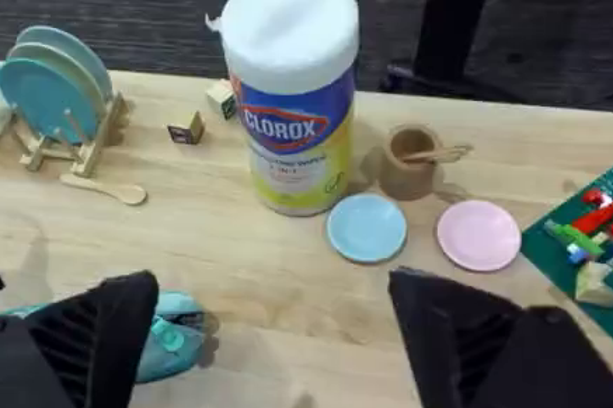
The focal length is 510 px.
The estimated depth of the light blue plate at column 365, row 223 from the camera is 529 millimeters.
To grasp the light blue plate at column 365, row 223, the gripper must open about 79 millimeters.
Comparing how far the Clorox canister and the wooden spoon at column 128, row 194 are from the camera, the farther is the wooden spoon.
